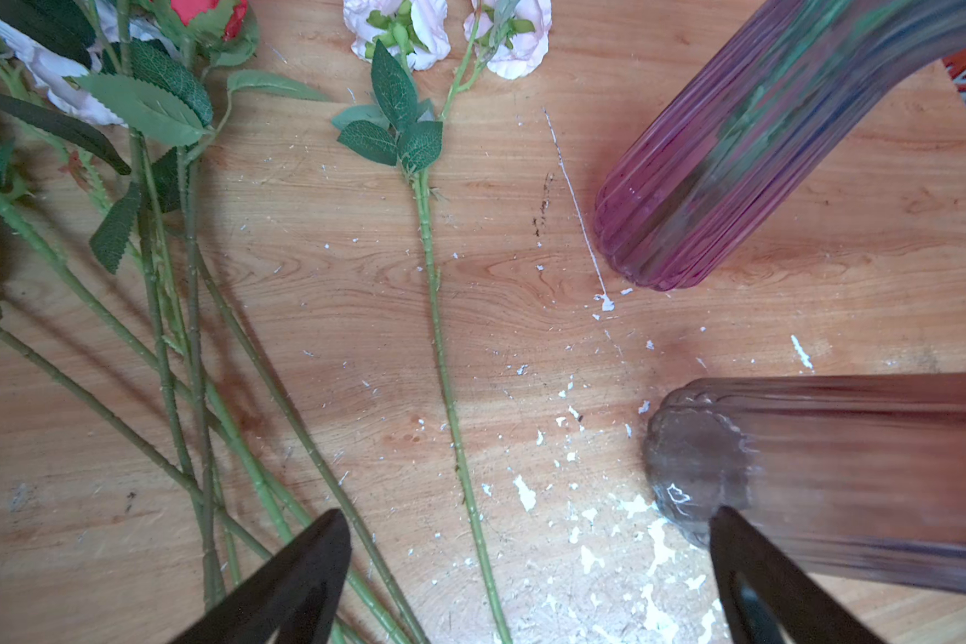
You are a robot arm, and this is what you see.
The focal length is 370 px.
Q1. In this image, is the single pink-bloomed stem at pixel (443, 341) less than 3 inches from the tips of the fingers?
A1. no

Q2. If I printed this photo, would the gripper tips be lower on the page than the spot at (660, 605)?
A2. no

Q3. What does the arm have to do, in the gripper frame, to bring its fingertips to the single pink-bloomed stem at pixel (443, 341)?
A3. 2.2 inches left, then 1.5 inches down, then 6.2 inches forward

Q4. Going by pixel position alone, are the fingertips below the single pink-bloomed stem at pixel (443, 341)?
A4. yes

